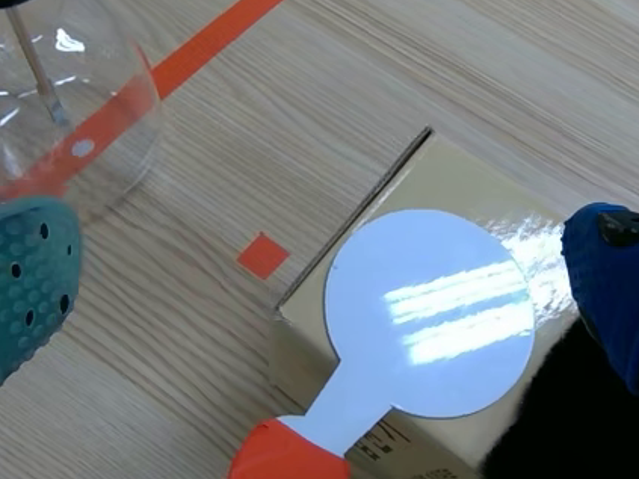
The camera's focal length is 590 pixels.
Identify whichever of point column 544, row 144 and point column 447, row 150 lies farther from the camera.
point column 544, row 144
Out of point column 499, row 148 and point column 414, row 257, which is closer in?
point column 414, row 257
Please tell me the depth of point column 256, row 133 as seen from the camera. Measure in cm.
approx. 34 cm
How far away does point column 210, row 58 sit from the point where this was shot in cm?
approx. 37 cm
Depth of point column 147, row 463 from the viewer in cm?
approx. 26 cm
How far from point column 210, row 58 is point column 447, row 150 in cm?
approx. 20 cm
